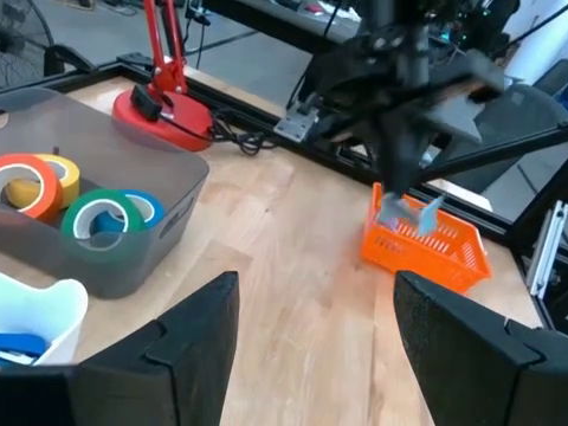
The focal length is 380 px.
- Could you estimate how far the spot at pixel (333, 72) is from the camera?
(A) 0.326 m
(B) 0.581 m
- A
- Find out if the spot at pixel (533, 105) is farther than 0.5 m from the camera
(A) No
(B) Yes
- B
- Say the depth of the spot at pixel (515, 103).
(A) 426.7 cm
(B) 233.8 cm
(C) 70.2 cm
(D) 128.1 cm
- D
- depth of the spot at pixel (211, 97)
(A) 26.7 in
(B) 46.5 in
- A
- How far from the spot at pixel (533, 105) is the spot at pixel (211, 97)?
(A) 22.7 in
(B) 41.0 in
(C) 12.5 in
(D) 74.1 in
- B
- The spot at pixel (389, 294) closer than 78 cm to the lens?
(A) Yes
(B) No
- A
